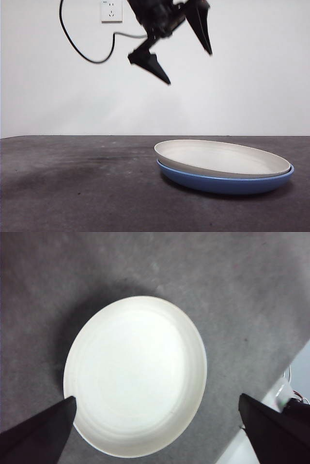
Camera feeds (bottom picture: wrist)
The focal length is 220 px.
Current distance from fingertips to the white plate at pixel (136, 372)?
Roughly 17.9 cm

